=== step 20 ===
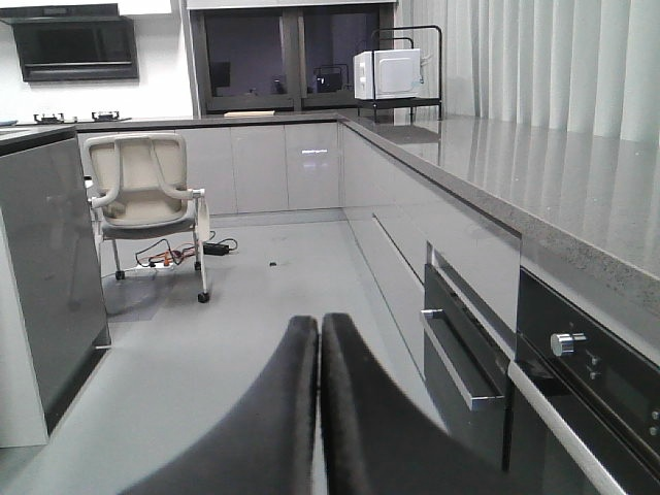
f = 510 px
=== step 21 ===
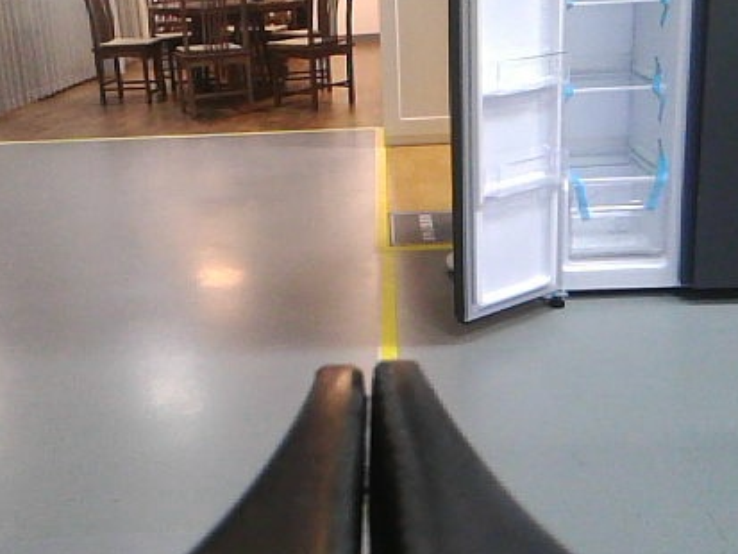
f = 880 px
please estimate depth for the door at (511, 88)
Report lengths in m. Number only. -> 2.17
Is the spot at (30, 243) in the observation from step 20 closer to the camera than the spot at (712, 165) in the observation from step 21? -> Yep.
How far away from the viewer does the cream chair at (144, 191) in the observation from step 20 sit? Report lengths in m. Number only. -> 2.46
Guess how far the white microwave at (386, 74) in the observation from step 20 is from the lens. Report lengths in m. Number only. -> 2.71
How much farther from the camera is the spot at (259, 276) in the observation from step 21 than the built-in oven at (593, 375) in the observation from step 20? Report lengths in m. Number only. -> 2.28
